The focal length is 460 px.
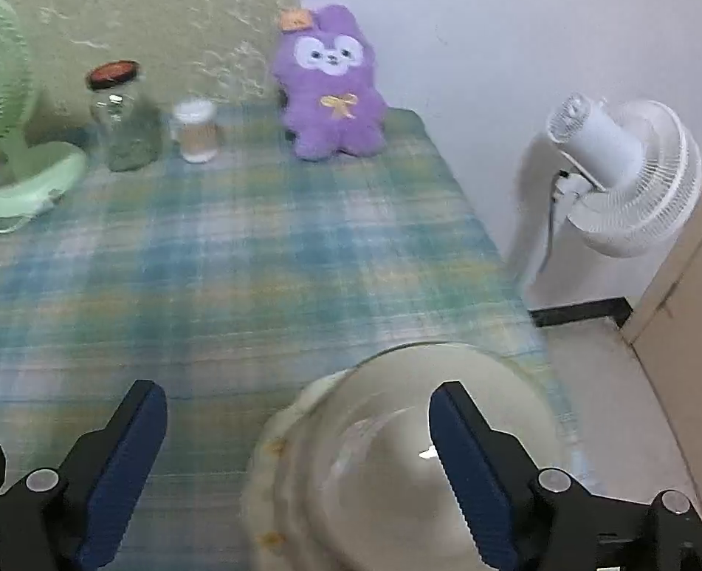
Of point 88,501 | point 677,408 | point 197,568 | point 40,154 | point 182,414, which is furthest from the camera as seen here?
point 677,408

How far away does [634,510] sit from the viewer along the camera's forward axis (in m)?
0.072

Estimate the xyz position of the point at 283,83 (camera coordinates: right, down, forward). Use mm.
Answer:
(-85, -271, 563)

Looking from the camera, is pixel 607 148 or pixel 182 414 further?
pixel 607 148

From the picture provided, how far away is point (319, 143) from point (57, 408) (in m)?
0.431

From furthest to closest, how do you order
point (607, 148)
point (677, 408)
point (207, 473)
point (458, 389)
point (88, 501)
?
point (677, 408) > point (607, 148) > point (207, 473) > point (458, 389) > point (88, 501)

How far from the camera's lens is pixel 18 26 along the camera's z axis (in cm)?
32.1

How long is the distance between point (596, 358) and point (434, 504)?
1.318 meters

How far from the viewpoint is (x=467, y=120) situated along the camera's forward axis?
2.458 feet

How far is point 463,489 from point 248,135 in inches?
24.17

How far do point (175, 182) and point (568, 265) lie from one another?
101.8 centimetres

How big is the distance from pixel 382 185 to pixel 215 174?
8.30 inches

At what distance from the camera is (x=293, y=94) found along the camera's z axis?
55.4 cm

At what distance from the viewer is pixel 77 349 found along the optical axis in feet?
1.190

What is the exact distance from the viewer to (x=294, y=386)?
0.359 metres

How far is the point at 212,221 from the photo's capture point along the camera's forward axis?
489 millimetres

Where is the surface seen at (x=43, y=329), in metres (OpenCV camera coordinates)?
(-0.300, 0.047, 0.372)

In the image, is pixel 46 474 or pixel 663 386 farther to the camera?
pixel 663 386

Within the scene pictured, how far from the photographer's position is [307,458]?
199 mm

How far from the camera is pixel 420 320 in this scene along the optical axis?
0.413 metres

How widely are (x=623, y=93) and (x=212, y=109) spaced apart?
782 millimetres

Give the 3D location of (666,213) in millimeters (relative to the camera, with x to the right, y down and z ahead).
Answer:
(483, -102, 564)

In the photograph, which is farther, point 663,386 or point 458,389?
point 663,386
